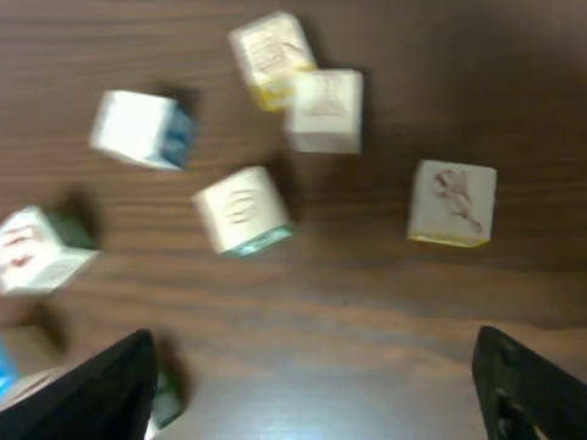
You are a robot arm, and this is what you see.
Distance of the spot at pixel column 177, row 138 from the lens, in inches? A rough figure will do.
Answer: roughly 8 in
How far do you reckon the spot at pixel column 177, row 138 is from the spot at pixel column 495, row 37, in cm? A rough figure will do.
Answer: roughly 17 cm
